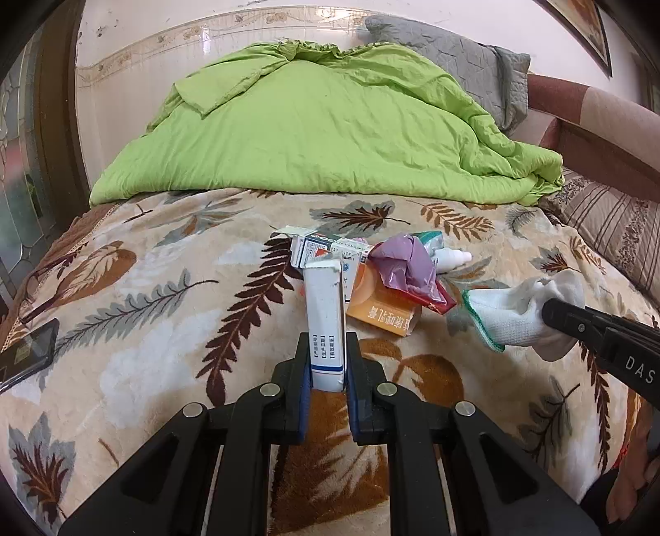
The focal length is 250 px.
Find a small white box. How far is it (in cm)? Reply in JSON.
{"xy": [321, 272], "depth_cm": 9.1}
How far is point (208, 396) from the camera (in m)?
0.147
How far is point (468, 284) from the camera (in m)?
0.267
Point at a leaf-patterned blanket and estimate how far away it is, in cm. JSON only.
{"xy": [177, 304], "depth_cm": 21.4}
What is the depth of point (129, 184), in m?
0.391
